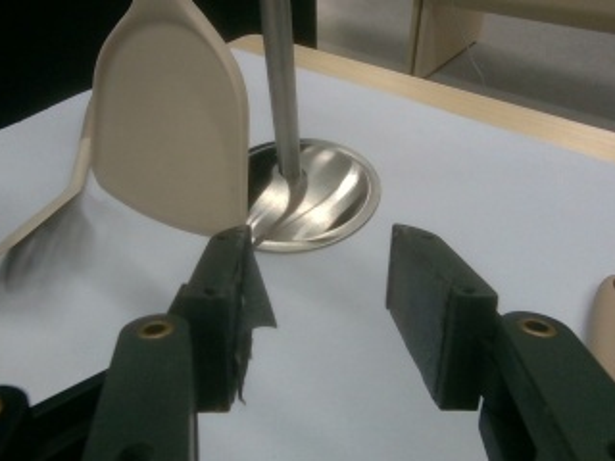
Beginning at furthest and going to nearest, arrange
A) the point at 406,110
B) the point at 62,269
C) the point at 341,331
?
1. the point at 406,110
2. the point at 62,269
3. the point at 341,331

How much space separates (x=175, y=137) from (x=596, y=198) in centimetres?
31.6

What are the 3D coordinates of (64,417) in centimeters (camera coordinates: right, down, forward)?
(-3.7, 2.9, 6.1)

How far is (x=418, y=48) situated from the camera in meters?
1.716

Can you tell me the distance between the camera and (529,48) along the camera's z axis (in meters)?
1.982

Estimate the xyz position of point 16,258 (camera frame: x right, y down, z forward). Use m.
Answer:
(-0.227, 0.022, 0.310)

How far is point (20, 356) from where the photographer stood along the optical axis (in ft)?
0.824

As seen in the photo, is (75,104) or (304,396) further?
(75,104)

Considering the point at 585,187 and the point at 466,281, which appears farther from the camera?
the point at 585,187

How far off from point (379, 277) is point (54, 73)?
670 millimetres

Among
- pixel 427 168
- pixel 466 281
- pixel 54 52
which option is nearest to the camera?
pixel 466 281

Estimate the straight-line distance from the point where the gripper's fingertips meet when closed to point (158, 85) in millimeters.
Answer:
124

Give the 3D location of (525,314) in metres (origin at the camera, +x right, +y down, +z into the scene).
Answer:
(0.038, 0.015, 0.076)

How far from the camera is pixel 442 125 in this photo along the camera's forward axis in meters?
0.410

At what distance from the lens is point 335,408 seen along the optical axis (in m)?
0.226

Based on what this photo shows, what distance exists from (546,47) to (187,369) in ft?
7.829

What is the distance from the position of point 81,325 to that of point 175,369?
249 mm

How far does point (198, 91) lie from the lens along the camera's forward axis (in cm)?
17.6

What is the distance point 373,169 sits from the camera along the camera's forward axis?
1.194ft

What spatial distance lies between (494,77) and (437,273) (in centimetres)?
200.8

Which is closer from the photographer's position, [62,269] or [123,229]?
[62,269]

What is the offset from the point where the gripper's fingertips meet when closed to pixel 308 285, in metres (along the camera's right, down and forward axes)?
(-0.002, 0.028, 0.171)

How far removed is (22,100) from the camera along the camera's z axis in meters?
0.652

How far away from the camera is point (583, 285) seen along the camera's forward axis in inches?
10.87

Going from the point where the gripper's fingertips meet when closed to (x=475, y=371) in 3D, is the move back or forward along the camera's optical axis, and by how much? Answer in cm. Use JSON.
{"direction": "back", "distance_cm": 3.5}

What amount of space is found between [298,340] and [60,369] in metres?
0.147

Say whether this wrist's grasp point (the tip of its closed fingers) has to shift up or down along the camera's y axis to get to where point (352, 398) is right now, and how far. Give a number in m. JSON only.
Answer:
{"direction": "down", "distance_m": 0.083}
